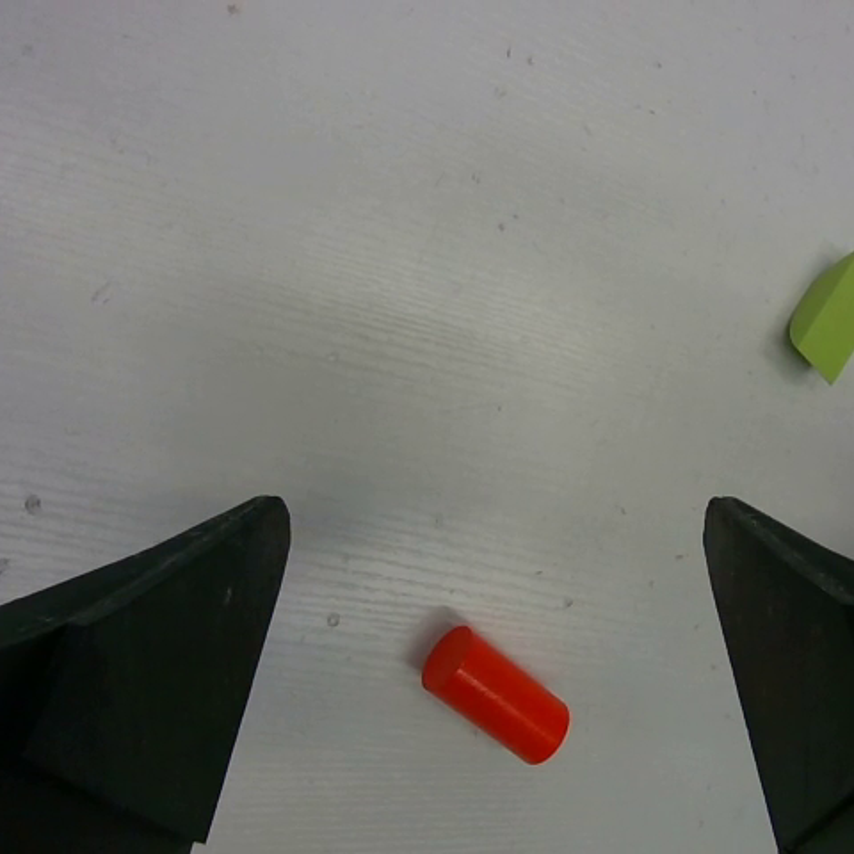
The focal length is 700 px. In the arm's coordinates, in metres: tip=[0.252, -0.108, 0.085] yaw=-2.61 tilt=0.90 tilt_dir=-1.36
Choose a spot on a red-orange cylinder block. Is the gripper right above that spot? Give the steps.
Red-orange cylinder block: pixel (470, 675)
Where the gripper would land: (401, 504)
Error right in the picture ≈ 0.019 m
Error up in the picture ≈ -0.054 m
Picture right, in the arm's axes = (cos(yaw), sin(yaw)) = (cos(-2.61), sin(-2.61)) = (-0.862, -0.507)
Picture up, in the arm's axes = (-sin(yaw), cos(yaw)) = (0.507, -0.862)
Move = error right * picture right + error up * picture up = 0.019 * (-0.862, -0.507) + (-0.054) * (0.507, -0.862) = (-0.044, 0.037) m
New position = tip + move = (0.252, -0.108) + (-0.044, 0.037) = (0.208, -0.071) m
Length of the move = sqrt((-0.044)^2 + 0.037^2) = 0.057 m
Lined up (within 0.02 m)? 0.057 >= 0.02, so no
